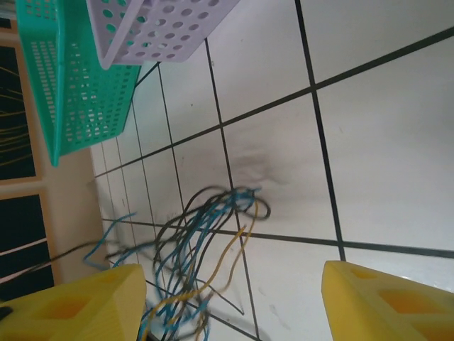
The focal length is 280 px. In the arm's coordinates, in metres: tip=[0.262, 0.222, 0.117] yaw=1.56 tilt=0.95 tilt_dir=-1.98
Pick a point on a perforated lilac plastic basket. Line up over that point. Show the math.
Perforated lilac plastic basket: at (135, 31)
Spot straight below the gripper: (379, 216)
Error right in the picture ≈ -0.146 m
Error up in the picture ≈ 0.124 m
Picture right, in the arm's axes = (cos(yaw), sin(yaw)) = (cos(1.56), sin(1.56)) = (0.011, 1.000)
Picture up, in the arm's axes = (-sin(yaw), cos(yaw)) = (-1.000, 0.011)
Move = error right · picture right + error up · picture up = -0.146 · (0.011, 1.000) + 0.124 · (-1.000, 0.011) = (-0.126, -0.145) m
Goal = tip + move = (0.262, 0.222) + (-0.126, -0.145) = (0.136, 0.077) m
Length of the move = √((-0.126)² + (-0.145)²) = 0.192 m
Already lined up (within 0.02 m)? 0.192 ≥ 0.02, so no
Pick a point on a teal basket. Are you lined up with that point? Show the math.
Teal basket: at (82, 99)
Spot straight below the gripper: (379, 216)
Error right in the picture ≈ -0.316 m
Error up in the picture ≈ 0.094 m
Picture right, in the arm's axes = (cos(yaw), sin(yaw)) = (cos(1.56), sin(1.56)) = (0.011, 1.000)
Picture up, in the arm's axes = (-sin(yaw), cos(yaw)) = (-1.000, 0.011)
Move = error right · picture right + error up · picture up = -0.316 · (0.011, 1.000) + 0.094 · (-1.000, 0.011) = (-0.097, -0.315) m
Goal = tip + move = (0.262, 0.222) + (-0.097, -0.315) = (0.165, -0.093) m
Length of the move = √((-0.097)² + (-0.315)²) = 0.330 m
Lined up (within 0.02 m)? 0.330 ≥ 0.02, so no
